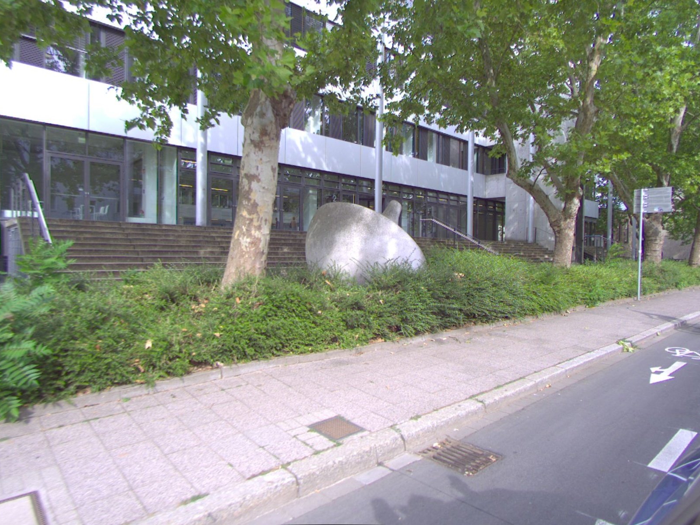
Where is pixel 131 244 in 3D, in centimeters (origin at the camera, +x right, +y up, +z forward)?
(-559, 45, 1088)

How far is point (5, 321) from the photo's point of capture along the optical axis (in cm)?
332

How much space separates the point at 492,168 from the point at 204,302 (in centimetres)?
3260

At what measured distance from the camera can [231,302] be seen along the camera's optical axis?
5.08 meters

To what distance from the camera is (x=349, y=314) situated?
6.03 meters

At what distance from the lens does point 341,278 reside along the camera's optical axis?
22.9ft

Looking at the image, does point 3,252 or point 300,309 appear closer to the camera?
point 300,309

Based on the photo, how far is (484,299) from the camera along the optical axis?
316 inches

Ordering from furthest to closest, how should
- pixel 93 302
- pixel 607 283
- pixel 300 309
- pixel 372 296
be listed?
pixel 607 283 > pixel 372 296 > pixel 300 309 > pixel 93 302

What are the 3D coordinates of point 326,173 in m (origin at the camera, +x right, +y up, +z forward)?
(-1.44, 5.25, 26.54)

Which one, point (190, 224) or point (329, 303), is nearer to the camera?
point (329, 303)

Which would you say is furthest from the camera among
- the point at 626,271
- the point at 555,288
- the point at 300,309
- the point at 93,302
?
the point at 626,271

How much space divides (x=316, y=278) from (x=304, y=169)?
1605cm

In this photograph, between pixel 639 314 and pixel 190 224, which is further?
pixel 190 224

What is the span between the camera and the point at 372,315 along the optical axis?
623 centimetres

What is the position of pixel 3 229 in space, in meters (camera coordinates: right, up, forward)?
(-11.05, 1.01, 13.42)

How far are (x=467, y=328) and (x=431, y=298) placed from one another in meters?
1.30

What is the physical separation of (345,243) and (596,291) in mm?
7797

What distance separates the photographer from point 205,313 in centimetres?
473

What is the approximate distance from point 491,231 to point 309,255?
119ft

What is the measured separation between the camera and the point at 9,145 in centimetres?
1923

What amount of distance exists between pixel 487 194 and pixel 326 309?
29373 millimetres

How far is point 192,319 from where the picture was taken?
4.63 metres
